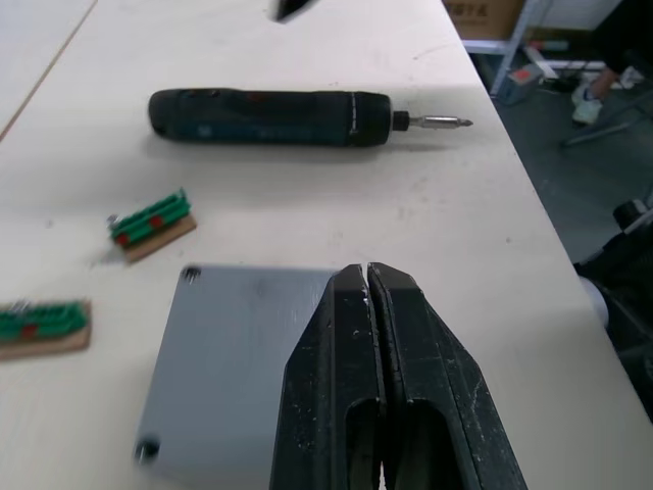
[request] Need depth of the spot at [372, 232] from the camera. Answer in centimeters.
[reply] 26.0 centimeters
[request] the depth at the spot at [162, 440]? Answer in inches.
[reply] 5.1 inches
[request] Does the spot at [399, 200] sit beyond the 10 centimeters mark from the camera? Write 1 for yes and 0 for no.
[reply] 1
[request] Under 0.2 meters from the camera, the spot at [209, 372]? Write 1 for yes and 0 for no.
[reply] 1
